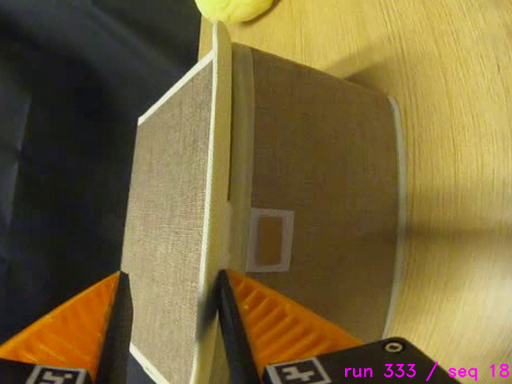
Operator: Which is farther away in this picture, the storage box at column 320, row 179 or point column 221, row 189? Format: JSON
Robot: {"result": "storage box at column 320, row 179"}
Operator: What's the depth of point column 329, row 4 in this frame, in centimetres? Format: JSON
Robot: {"result_cm": 36.1}
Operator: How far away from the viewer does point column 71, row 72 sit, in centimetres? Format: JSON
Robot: {"result_cm": 89.5}
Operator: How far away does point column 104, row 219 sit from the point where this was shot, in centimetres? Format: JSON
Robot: {"result_cm": 98.1}
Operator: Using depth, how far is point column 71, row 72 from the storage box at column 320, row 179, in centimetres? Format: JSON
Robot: {"result_cm": 96.2}
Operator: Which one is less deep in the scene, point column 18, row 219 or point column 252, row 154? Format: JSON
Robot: {"result": "point column 252, row 154"}
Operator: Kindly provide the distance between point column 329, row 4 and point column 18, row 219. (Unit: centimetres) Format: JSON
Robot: {"result_cm": 95.4}
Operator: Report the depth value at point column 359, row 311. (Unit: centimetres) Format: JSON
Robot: {"result_cm": 24.6}
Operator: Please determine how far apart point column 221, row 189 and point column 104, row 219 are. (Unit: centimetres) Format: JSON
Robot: {"result_cm": 91.6}
